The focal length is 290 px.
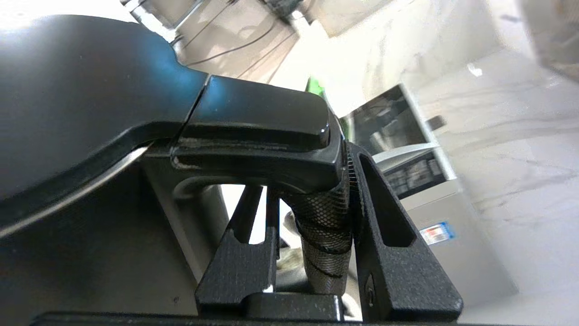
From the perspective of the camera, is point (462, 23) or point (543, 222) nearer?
point (543, 222)

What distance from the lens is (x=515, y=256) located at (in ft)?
2.249

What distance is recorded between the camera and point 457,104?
1263mm

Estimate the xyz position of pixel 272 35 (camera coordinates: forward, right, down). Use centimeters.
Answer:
(147.6, -10.2, -66.8)

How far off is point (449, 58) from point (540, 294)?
48.68 inches

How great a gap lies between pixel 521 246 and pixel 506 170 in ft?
0.888

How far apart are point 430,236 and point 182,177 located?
54.7 cm

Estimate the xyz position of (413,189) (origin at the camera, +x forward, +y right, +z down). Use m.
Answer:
(0.510, 0.213, 0.040)

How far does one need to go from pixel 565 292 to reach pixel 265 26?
1467mm

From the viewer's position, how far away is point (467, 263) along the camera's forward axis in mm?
566

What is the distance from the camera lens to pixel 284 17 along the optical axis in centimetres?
140.5

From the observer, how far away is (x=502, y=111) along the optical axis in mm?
1067

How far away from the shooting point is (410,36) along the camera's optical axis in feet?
4.811

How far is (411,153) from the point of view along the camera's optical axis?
22.69 inches

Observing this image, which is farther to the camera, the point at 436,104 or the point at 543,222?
the point at 436,104

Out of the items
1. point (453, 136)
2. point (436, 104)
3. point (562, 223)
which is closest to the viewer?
point (562, 223)

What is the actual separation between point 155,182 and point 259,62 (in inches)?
62.49

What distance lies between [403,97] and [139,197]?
0.791 metres

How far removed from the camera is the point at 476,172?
0.940m

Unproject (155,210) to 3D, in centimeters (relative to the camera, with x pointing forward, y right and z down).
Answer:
(9.8, -4.6, 1.5)

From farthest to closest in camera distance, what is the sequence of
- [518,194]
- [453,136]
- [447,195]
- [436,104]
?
[436,104]
[453,136]
[518,194]
[447,195]

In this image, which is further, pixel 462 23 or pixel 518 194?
pixel 462 23

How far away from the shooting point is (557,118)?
2.940 feet
